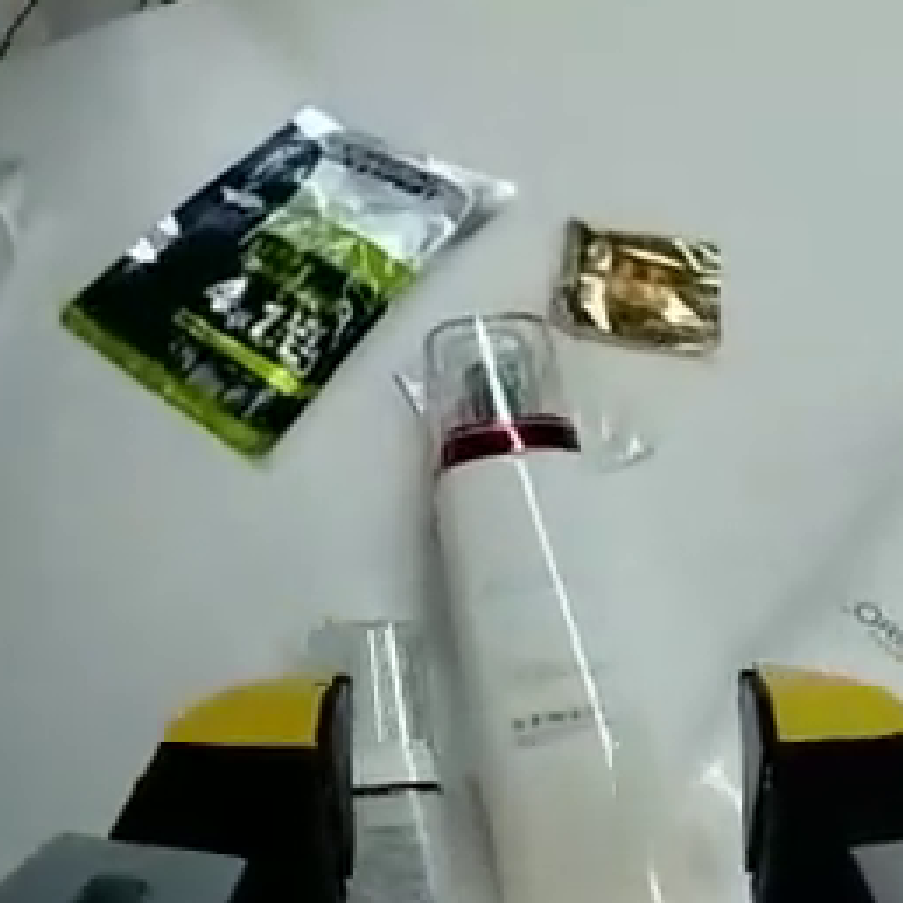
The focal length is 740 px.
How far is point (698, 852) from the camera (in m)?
0.155
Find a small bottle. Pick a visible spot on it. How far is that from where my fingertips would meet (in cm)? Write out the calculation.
Where the fingertips would meet: at (608, 654), depth ~ 12.8 cm
Small bottle: at (512, 491), depth ~ 17.7 cm
Forward = object depth - fingertip depth = 17.7 - 12.8 = 4.9 cm
Right of the fingertips ~ -1.9 cm
Down from the fingertips ~ -2.2 cm
Total distance = sqrt(forward**2 + right**2 + down**2) = sqrt(4.9**2 + (-1.9)**2 + (-2.2)**2) = 5.7 cm
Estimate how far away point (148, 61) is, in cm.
37.9
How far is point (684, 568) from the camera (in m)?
0.210
